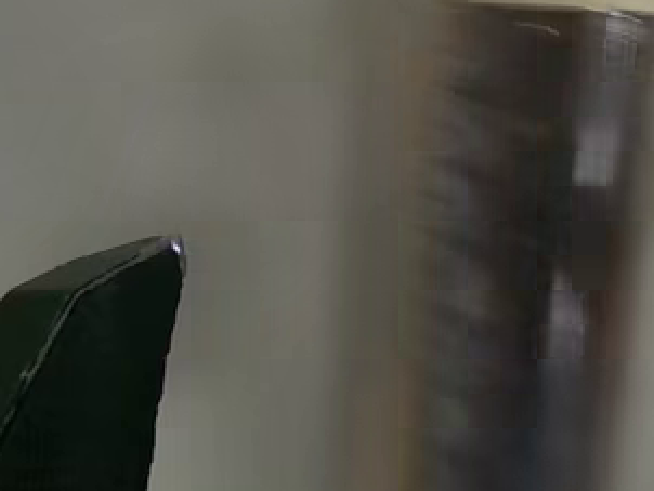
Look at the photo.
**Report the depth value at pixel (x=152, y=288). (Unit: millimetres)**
93

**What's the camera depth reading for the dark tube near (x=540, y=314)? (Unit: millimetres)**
112

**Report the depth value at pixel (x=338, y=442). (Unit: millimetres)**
138

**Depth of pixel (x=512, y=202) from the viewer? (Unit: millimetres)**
108

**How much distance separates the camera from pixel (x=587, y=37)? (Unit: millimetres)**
101

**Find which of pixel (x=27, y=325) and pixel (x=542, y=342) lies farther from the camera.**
pixel (x=542, y=342)

